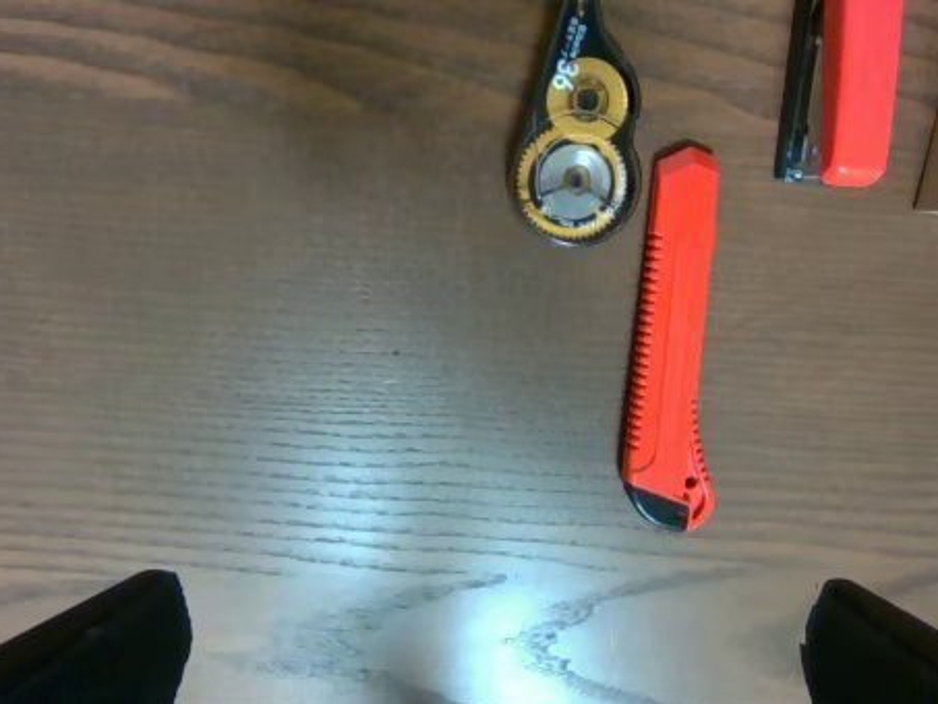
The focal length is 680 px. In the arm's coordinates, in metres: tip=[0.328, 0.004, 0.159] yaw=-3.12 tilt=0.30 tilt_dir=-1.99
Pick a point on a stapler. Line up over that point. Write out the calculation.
Stapler: at (835, 121)
Spot straight below the gripper: (434, 378)
Gap right in the picture ≈ 0.130 m
Gap up in the picture ≈ 0.093 m
Picture right, in the arm's axes = (cos(yaw), sin(yaw)) = (cos(-3.12), sin(-3.12)) = (-1.000, -0.022)
Picture up, in the arm's axes = (-sin(yaw), cos(yaw)) = (0.022, -1.000)
Move = gap right * picture right + gap up * picture up = 0.130 * (-1.000, -0.022) + 0.093 * (0.022, -1.000) = (-0.128, -0.096) m
Target = tip + move = (0.328, 0.004) + (-0.128, -0.096) = (0.200, -0.092) m
Distance to move = sqrt((-0.128)^2 + (-0.096)^2) = 0.160 m
Lined up already (within 0.02 m)? 0.160 >= 0.02, so no
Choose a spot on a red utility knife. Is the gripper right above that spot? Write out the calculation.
Red utility knife: at (665, 475)
Spot straight below the gripper: (434, 378)
Gap right in the picture ≈ 0.089 m
Gap up in the picture ≈ -0.037 m
Picture right, in the arm's axes = (cos(yaw), sin(yaw)) = (cos(-3.12), sin(-3.12)) = (-1.000, -0.022)
Picture up, in the arm's axes = (-sin(yaw), cos(yaw)) = (0.022, -1.000)
Move = gap right * picture right + gap up * picture up = 0.089 * (-1.000, -0.022) + (-0.037) * (0.022, -1.000) = (-0.090, 0.035) m
Target = tip + move = (0.328, 0.004) + (-0.090, 0.035) = (0.238, 0.039) m
Distance to move = sqrt((-0.090)^2 + 0.035^2) = 0.097 m
Lined up (within 0.02 m)? 0.097 >= 0.02, so no
